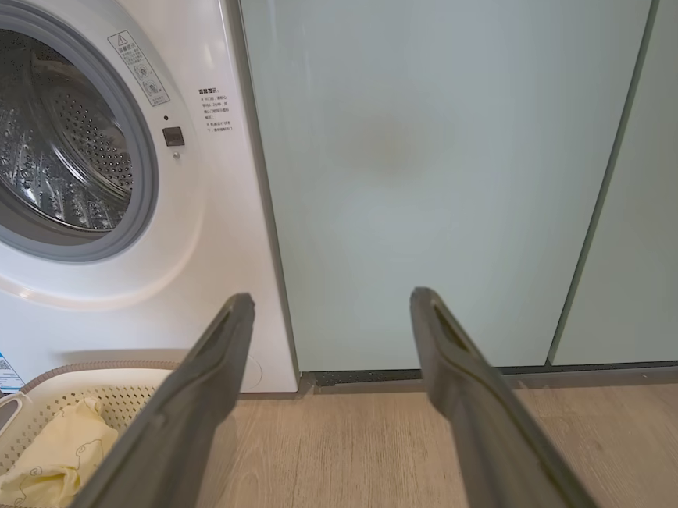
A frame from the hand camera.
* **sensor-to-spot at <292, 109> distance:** 425 mm
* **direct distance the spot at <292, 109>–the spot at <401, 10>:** 148 mm
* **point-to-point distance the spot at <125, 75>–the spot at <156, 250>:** 234 mm
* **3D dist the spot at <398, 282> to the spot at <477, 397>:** 479 mm
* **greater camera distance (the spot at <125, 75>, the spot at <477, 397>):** The spot at <125, 75>
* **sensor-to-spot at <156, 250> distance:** 546 mm
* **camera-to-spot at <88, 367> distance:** 601 mm
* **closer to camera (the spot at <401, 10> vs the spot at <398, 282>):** The spot at <401, 10>
